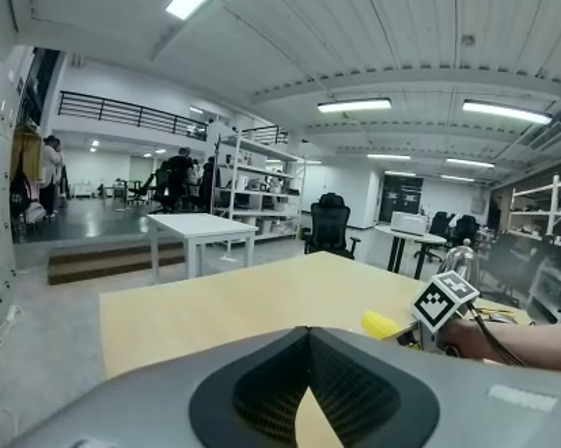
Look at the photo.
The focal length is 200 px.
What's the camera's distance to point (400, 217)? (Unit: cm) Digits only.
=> 235
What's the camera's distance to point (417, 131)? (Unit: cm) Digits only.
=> 339
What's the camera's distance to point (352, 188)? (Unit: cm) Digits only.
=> 510
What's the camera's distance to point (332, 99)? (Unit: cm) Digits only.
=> 328
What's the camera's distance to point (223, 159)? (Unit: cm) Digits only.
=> 356
